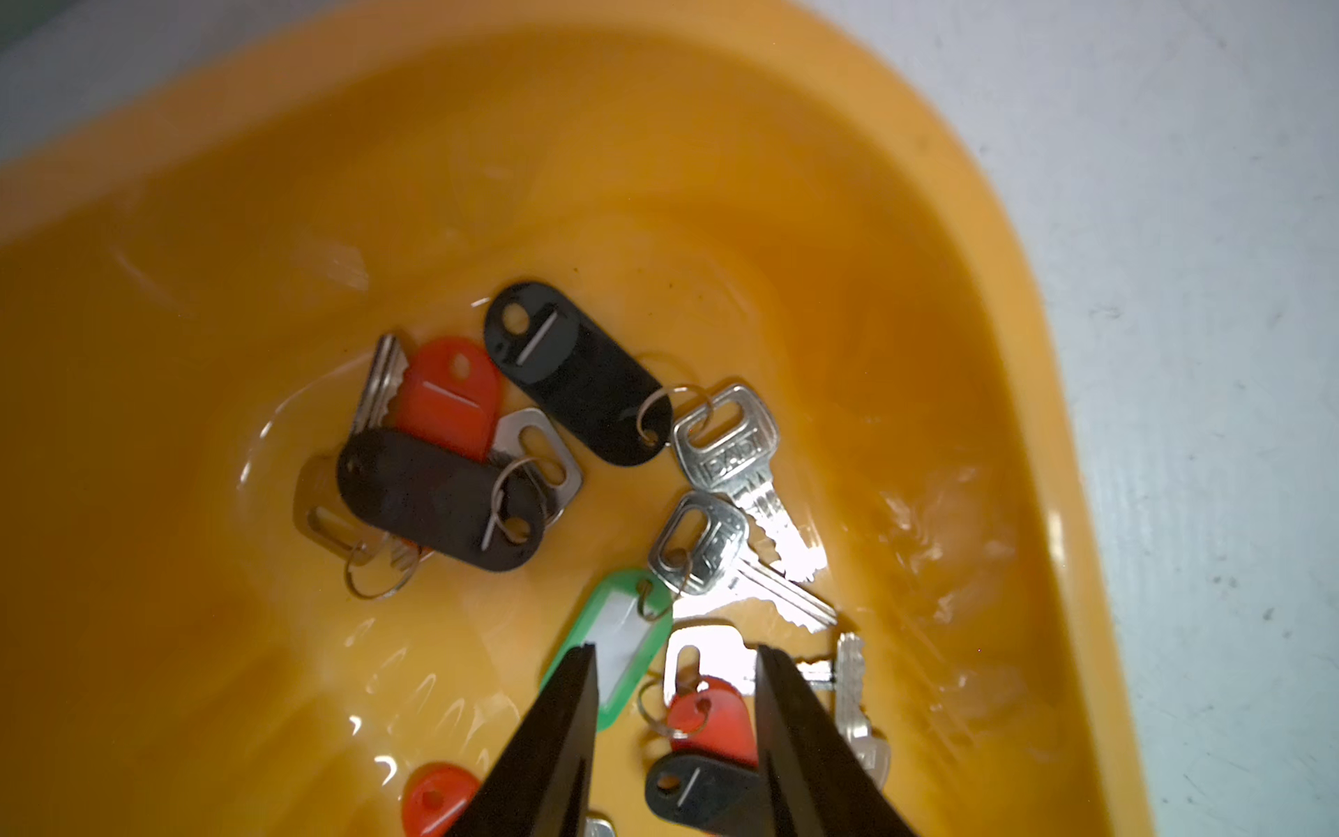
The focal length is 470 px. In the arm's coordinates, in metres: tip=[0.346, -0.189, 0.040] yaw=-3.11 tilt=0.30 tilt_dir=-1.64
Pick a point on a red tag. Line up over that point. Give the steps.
Red tag: at (715, 718)
Spot straight below the gripper: (668, 606)
Offset right in the image ≈ 0.012 m
Offset up in the image ≈ -0.031 m
Image right, in the arm's axes = (cos(yaw), sin(yaw)) = (cos(-3.11), sin(-3.11)) = (-1.000, -0.032)
Image up, in the arm's axes = (-sin(yaw), cos(yaw)) = (0.032, -1.000)
Move = offset right · image right + offset up · image up = 0.012 · (-1.000, -0.032) + (-0.031) · (0.032, -1.000) = (-0.013, 0.031) m
Goal = tip + move = (0.346, -0.189) + (-0.013, 0.031) = (0.333, -0.158) m
Length of the move = √((-0.013)² + 0.031²) = 0.034 m
Lined up to begin with (within 0.02 m)? 0.034 ≥ 0.02, so no
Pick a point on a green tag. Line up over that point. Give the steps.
Green tag: at (622, 645)
Spot straight below the gripper: (668, 606)
Offset right in the image ≈ -0.012 m
Offset up in the image ≈ -0.010 m
Image right, in the arm's axes = (cos(yaw), sin(yaw)) = (cos(-3.11), sin(-3.11)) = (-1.000, -0.032)
Image up, in the arm's axes = (-sin(yaw), cos(yaw)) = (0.032, -1.000)
Move = offset right · image right + offset up · image up = -0.012 · (-1.000, -0.032) + (-0.010) · (0.032, -1.000) = (0.012, 0.010) m
Goal = tip + move = (0.346, -0.189) + (0.012, 0.010) = (0.358, -0.179) m
Length of the move = √(0.012² + 0.010²) = 0.016 m
Lined up to begin with (within 0.02 m)? 0.016 < 0.02, so yes
